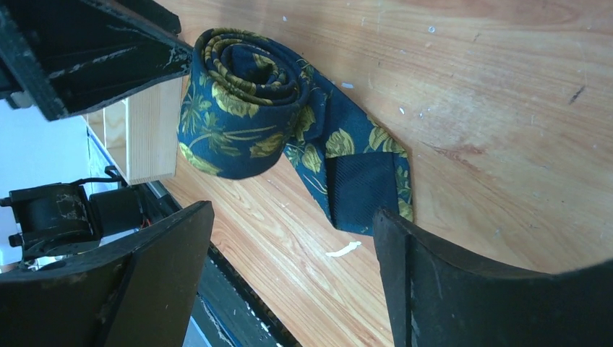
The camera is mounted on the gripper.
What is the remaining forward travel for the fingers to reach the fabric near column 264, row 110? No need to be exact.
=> The fabric: 41 millimeters.
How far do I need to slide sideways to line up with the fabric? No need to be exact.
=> 13 millimeters to the left.
